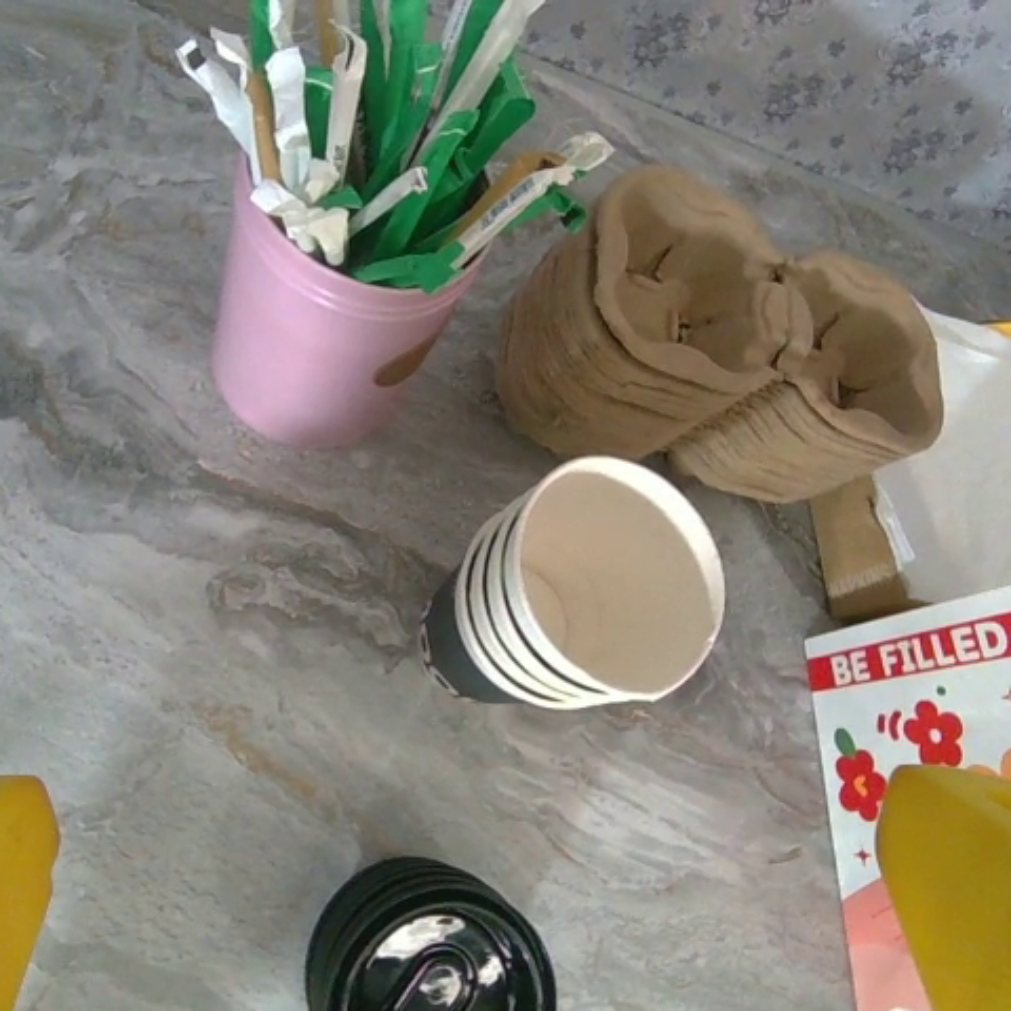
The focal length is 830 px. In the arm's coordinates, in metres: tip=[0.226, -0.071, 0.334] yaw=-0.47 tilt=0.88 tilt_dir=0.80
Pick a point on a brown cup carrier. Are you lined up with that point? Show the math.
Brown cup carrier: pixel (727, 331)
Where the gripper would land, going straight down: (224, 830)
Error right in the picture ≈ 0.206 m
Error up in the picture ≈ 0.228 m
Picture right, in the arm's axes = (cos(yaw), sin(yaw)) = (cos(-0.47), sin(-0.47)) = (0.892, -0.453)
Picture up, in the arm's axes = (-sin(yaw), cos(yaw)) = (0.453, 0.892)
Move = error right * picture right + error up * picture up = 0.206 * (0.892, -0.453) + 0.228 * (0.453, 0.892) = (0.287, 0.110) m
New position = tip + move = (0.226, -0.071) + (0.287, 0.110) = (0.513, 0.039) m
Distance to move = sqrt(0.287^2 + 0.110^2) = 0.307 m
Lined up (within 0.02 m)? 0.307 >= 0.02, so no
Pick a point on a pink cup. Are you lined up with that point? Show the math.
Pink cup: pixel (316, 352)
Where the gripper would land, going straight down: (224, 830)
Error right in the picture ≈ 0.011 m
Error up in the picture ≈ 0.192 m
Picture right, in the arm's axes = (cos(yaw), sin(yaw)) = (cos(-0.47), sin(-0.47)) = (0.892, -0.453)
Picture up, in the arm's axes = (-sin(yaw), cos(yaw)) = (0.453, 0.892)
Move = error right * picture right + error up * picture up = 0.011 * (0.892, -0.453) + 0.192 * (0.453, 0.892) = (0.097, 0.166) m
New position = tip + move = (0.226, -0.071) + (0.097, 0.166) = (0.323, 0.095) m
Distance to move = sqrt(0.097^2 + 0.166^2) = 0.192 m
Lined up (within 0.02 m)? 0.192 >= 0.02, so no
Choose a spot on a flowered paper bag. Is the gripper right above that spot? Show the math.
Flowered paper bag: pixel (990, 683)
Where the gripper would land, going straight down: (224, 830)
Error right in the picture ≈ 0.342 m
Error up in the picture ≈ 0.066 m
Picture right, in the arm's axes = (cos(yaw), sin(yaw)) = (cos(-0.47), sin(-0.47)) = (0.892, -0.453)
Picture up, in the arm's axes = (-sin(yaw), cos(yaw)) = (0.453, 0.892)
Move = error right * picture right + error up * picture up = 0.342 * (0.892, -0.453) + 0.066 * (0.453, 0.892) = (0.335, -0.096) m
New position = tip + move = (0.226, -0.071) + (0.335, -0.096) = (0.561, -0.167) m
Distance to move = sqrt(0.335^2 + (-0.096)^2) = 0.348 m
Lined up (within 0.02 m)? 0.348 >= 0.02, so no
